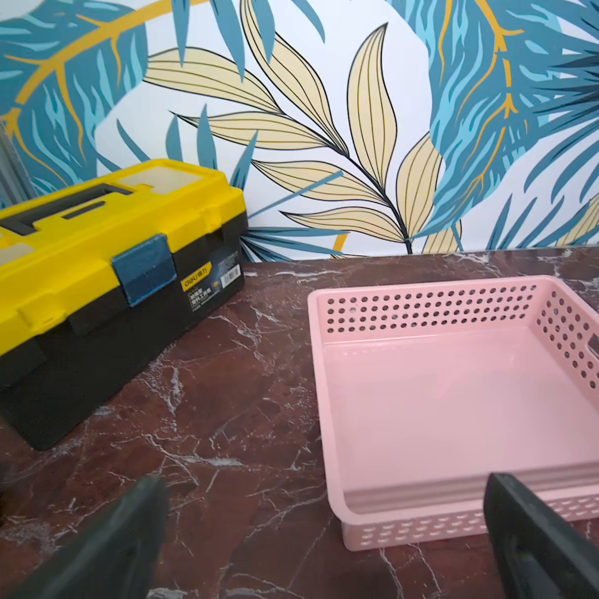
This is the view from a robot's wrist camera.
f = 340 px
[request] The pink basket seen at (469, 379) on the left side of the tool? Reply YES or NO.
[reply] NO.
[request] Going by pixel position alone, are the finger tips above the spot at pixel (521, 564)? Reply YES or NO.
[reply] YES.
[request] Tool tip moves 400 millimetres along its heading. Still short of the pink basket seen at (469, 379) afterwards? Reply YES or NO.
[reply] NO.
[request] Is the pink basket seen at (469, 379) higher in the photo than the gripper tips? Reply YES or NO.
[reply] YES.
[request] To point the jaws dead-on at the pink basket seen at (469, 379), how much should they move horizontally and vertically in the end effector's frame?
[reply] Right: 185 millimetres, down: 190 millimetres.
